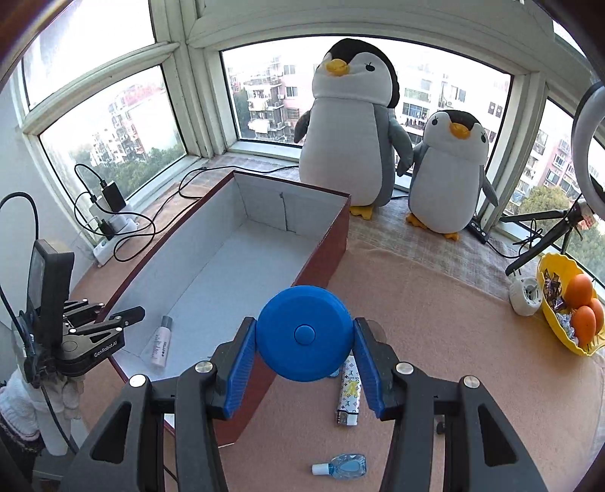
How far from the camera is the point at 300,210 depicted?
0.335m

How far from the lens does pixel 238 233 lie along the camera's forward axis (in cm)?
39.0

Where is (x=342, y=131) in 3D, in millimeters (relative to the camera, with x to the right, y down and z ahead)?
(59, -202, 315)

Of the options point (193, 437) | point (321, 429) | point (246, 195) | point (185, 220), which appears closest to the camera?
point (193, 437)

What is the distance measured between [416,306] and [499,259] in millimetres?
225

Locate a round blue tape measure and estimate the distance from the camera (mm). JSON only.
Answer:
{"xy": [304, 340], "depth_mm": 106}

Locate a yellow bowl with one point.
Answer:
(557, 269)

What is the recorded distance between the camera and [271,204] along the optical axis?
0.353 meters

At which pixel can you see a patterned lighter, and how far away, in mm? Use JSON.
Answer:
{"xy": [348, 394], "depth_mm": 221}

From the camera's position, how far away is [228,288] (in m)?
0.323

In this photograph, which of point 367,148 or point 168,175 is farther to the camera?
point 168,175

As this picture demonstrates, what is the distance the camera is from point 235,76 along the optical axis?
0.444 m

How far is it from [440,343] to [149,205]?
2.174 feet

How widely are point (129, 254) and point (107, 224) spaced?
0.300ft

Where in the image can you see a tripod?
[552, 235]

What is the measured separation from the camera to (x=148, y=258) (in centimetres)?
24.1

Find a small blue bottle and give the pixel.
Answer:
[342, 466]

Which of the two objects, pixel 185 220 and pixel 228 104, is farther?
pixel 228 104

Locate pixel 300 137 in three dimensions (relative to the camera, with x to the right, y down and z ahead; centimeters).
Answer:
(-0.7, -24.2, 40.4)

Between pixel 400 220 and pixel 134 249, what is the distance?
1.747 ft

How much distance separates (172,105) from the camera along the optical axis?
18.01 inches

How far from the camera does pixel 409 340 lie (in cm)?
26.1

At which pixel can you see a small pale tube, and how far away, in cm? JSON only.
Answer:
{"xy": [162, 342], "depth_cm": 25.6}
